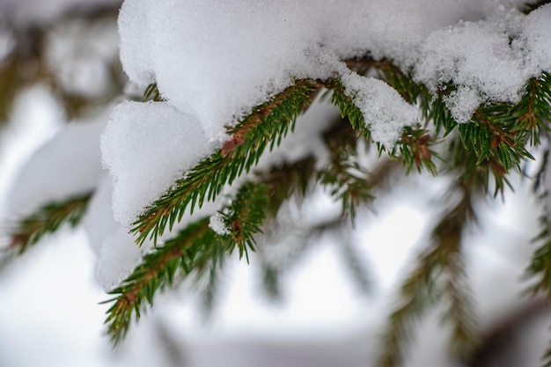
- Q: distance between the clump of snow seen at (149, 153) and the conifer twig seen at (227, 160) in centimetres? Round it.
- 4 cm
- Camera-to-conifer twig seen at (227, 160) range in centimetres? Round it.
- 30 cm
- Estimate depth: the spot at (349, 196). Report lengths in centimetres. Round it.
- 39 cm
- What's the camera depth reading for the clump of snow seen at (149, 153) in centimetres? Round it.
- 32 cm
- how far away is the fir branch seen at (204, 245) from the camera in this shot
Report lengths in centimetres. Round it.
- 36 cm
